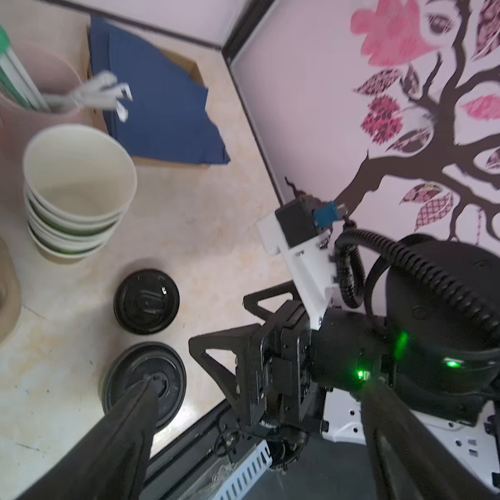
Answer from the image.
Only counting the approach direction, the black lid near (148, 294) is forward of the fingertip plane by 0.29 m.
To bring the tool in line with the black lid near (148, 294), nudge it left.
